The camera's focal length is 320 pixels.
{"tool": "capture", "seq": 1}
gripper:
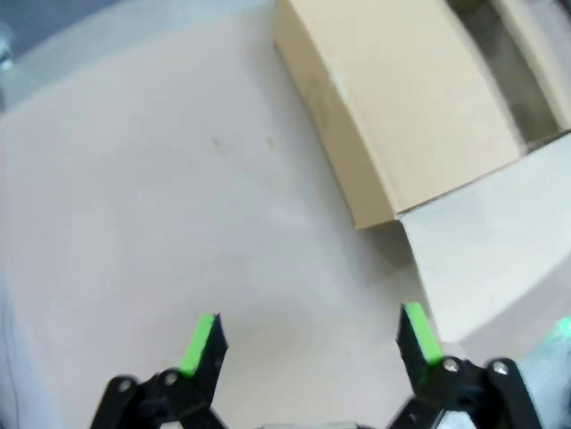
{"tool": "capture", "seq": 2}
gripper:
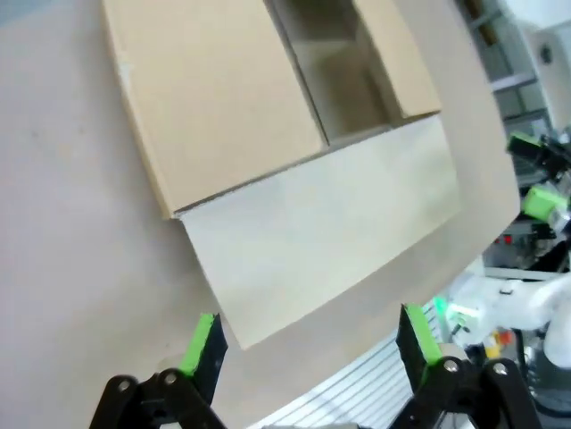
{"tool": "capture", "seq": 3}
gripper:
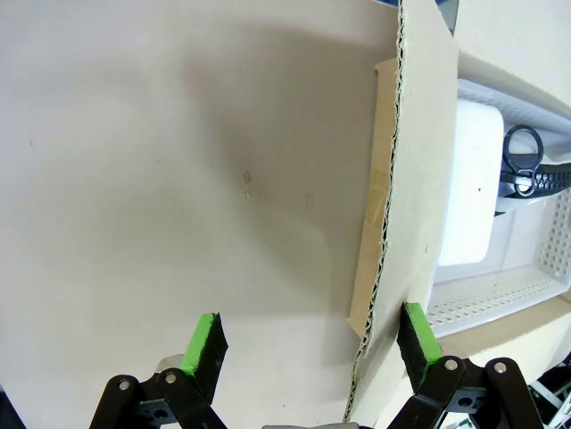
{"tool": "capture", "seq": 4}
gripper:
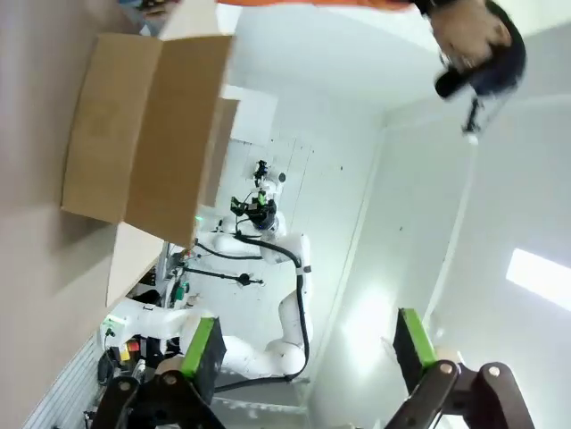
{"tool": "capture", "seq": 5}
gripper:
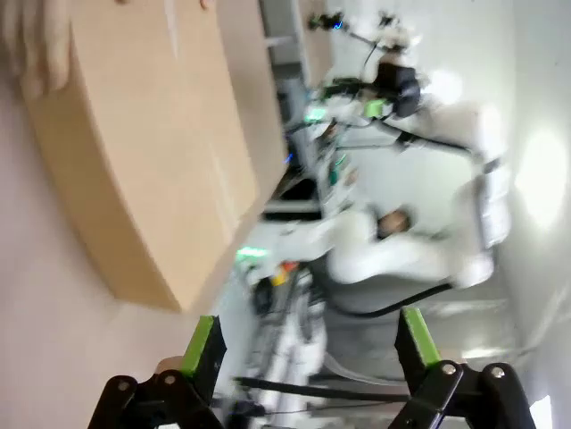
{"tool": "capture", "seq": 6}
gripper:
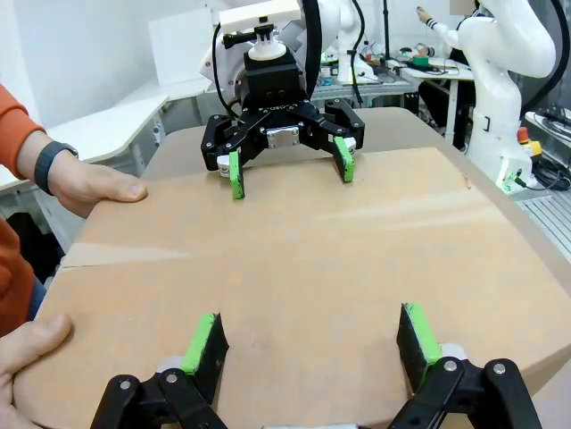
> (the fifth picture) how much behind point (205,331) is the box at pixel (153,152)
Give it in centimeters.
~16.1 cm
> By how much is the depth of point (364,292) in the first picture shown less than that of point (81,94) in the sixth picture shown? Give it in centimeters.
122.7 cm
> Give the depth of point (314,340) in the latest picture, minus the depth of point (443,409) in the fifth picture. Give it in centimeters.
7.2 cm
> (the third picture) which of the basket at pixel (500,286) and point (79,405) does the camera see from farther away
The basket at pixel (500,286)
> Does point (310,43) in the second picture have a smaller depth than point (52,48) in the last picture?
Yes
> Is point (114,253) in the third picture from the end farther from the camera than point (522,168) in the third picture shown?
Yes
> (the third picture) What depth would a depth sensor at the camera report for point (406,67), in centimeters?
~9.3 cm
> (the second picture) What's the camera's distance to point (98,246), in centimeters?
~30.2 cm
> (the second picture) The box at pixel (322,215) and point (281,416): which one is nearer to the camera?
The box at pixel (322,215)
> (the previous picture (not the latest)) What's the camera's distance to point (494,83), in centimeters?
~241.9 cm
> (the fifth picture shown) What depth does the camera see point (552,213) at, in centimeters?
~186.1 cm
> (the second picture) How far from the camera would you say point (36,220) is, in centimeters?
~27.1 cm
